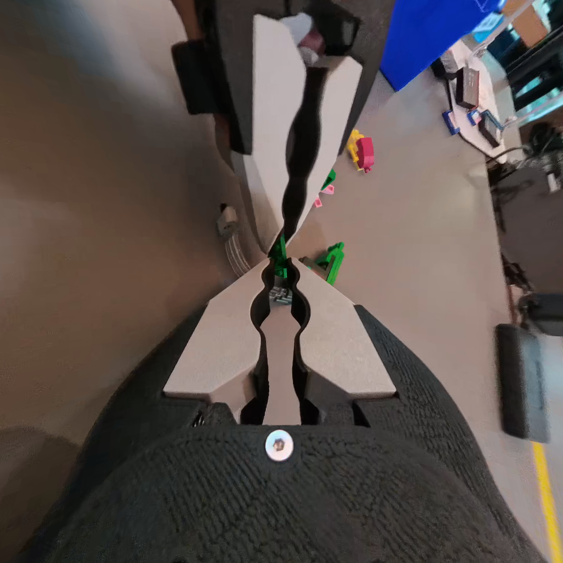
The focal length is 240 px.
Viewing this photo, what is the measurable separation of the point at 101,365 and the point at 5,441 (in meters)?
0.041

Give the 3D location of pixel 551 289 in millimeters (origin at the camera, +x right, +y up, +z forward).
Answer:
(437, -13, 382)

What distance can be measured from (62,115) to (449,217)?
388mm

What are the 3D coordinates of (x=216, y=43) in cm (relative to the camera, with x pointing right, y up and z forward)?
(-2.0, 7.5, 7.4)

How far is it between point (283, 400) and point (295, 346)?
10.3 centimetres

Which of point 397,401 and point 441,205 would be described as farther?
point 441,205

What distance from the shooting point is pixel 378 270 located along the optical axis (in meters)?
0.230

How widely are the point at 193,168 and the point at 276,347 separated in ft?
0.448

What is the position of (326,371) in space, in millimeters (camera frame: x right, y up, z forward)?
(13, -26, 70)

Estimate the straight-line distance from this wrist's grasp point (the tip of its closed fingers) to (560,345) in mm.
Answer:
543

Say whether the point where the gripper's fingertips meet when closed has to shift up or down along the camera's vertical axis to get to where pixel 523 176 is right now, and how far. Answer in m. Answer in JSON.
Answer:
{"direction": "up", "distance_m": 0.181}

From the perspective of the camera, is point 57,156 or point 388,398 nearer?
point 388,398

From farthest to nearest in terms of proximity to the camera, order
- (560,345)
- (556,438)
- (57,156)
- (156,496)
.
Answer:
1. (560,345)
2. (556,438)
3. (57,156)
4. (156,496)

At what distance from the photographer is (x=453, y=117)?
1.188 feet

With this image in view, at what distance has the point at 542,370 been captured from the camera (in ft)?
1.155

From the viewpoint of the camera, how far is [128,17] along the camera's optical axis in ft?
0.521

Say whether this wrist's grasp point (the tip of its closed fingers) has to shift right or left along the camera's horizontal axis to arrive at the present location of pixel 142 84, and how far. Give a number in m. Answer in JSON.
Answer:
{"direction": "left", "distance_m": 0.091}

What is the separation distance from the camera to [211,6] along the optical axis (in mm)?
69

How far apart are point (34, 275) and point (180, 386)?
110mm

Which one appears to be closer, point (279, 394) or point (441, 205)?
point (279, 394)

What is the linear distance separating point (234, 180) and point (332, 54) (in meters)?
0.093

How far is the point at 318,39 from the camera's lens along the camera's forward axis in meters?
0.109

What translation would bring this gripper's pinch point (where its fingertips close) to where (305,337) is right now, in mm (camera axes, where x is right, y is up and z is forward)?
(9, -33, -72)

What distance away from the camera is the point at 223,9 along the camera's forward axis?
6.9 cm

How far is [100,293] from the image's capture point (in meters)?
0.126

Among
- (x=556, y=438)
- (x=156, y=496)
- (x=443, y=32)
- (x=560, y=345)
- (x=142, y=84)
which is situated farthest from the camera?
(x=560, y=345)

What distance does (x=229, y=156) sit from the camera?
132 mm
